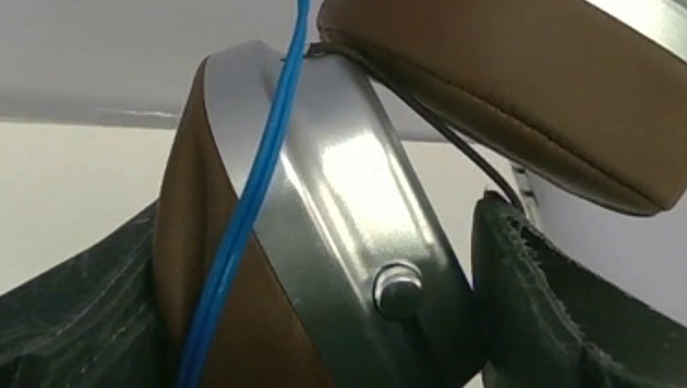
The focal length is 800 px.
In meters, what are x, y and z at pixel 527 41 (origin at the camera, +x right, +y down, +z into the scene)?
(0.028, -0.023, 0.119)

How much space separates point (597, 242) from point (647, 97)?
2.739 feet

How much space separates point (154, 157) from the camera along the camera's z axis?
0.639 meters

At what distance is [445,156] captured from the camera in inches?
33.68

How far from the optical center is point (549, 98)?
0.394 ft

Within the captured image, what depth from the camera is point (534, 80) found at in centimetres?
12.0

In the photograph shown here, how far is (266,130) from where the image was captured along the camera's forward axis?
0.358ft

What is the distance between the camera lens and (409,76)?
0.404 feet

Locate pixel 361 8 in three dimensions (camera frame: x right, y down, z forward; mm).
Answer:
(3, -30, 125)

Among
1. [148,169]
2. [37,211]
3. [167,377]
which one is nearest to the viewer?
[167,377]

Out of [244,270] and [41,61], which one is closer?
[244,270]

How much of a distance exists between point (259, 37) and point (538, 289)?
19.22 inches

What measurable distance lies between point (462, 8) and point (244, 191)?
0.044 m

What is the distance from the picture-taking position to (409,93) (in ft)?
0.414

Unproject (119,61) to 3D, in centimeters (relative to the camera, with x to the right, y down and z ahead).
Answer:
(-15.5, -9.2, 55.2)

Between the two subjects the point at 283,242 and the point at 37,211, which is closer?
the point at 283,242

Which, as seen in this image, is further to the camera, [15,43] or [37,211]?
[37,211]

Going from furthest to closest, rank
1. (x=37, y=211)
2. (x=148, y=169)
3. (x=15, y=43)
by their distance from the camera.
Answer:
(x=148, y=169) > (x=37, y=211) > (x=15, y=43)

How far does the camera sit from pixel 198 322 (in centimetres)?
10.6

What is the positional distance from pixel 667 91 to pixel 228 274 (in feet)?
0.239

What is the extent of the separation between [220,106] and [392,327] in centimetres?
3.8

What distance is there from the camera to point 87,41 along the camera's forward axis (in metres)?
0.515

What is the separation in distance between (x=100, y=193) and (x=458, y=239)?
37.0 cm
